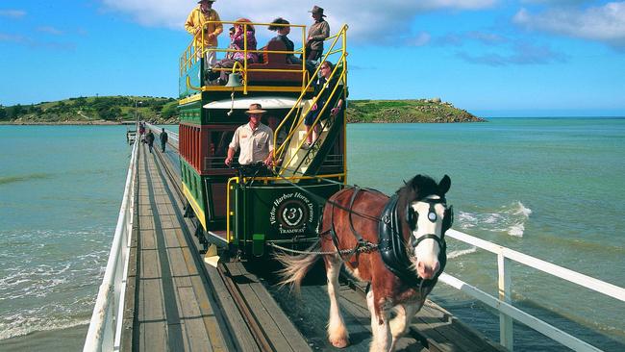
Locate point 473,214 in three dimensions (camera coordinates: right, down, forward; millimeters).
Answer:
(7099, 1716, 24703)

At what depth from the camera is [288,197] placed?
27.9ft

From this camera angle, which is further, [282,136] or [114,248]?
[282,136]

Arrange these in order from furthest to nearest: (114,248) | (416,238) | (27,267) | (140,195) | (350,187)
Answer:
1. (140,195)
2. (27,267)
3. (350,187)
4. (114,248)
5. (416,238)

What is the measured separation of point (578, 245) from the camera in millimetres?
18656

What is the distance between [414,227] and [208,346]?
290 cm

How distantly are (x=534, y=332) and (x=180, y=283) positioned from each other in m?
6.63

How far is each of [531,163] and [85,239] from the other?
147 ft

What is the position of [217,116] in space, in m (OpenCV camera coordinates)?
(-1.58, -0.99, 9.37)

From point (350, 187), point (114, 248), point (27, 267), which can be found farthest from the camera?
point (27, 267)

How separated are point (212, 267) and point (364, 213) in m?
4.53

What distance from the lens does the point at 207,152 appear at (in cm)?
942

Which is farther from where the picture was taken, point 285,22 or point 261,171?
point 285,22

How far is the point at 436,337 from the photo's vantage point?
20.6 feet

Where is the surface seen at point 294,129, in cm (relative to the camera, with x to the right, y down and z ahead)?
(-29, -75, 905)

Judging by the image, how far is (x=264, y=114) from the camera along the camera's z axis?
9.51 meters

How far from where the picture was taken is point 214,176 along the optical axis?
9461 millimetres

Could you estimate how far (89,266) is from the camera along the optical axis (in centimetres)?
1568

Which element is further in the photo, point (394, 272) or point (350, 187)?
point (350, 187)

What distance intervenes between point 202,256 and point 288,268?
3.82 meters

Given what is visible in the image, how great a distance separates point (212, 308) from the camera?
756cm

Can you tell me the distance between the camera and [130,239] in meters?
10.8

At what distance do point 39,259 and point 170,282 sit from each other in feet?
33.4
